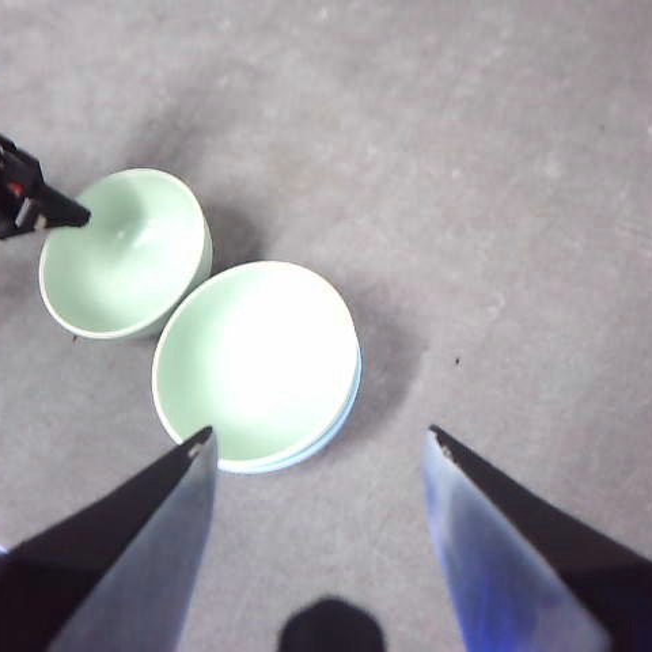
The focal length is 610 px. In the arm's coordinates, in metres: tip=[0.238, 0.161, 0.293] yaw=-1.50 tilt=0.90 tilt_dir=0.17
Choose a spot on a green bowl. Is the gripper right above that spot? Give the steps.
Green bowl: at (116, 275)
Spot straight below the gripper: (374, 594)
Offset right in the picture: about -0.199 m
Offset up in the picture: about 0.237 m
Picture right, in the arm's axes = (cos(yaw), sin(yaw)) = (cos(-1.50), sin(-1.50)) = (0.071, -0.997)
Picture up, in the arm's axes = (-sin(yaw), cos(yaw)) = (0.997, 0.071)
Move = offset right * picture right + offset up * picture up = -0.199 * (0.071, -0.997) + 0.237 * (0.997, 0.071) = (0.222, 0.215) m
New position = tip + move = (0.238, 0.161) + (0.222, 0.215) = (0.460, 0.376) m
Distance to move = sqrt(0.222^2 + 0.215^2) = 0.309 m
Lined up (within 0.02 m)? 0.309 >= 0.02, so no
